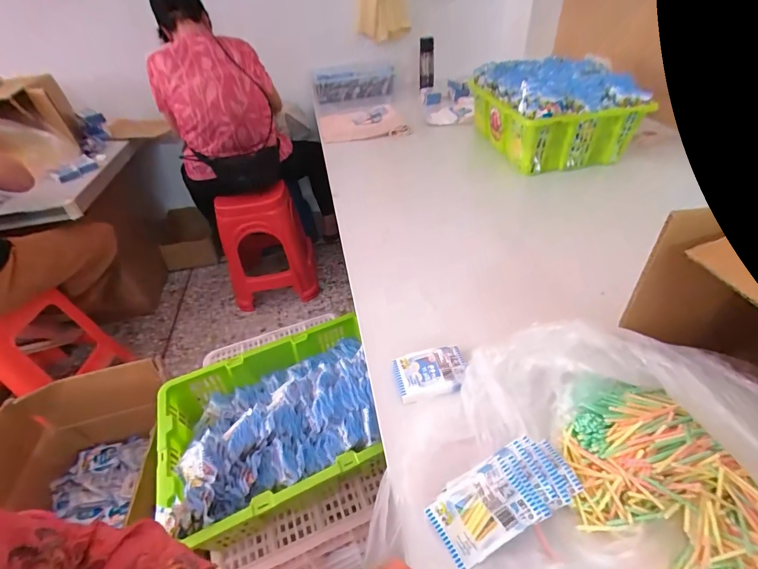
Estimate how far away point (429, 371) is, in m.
0.533
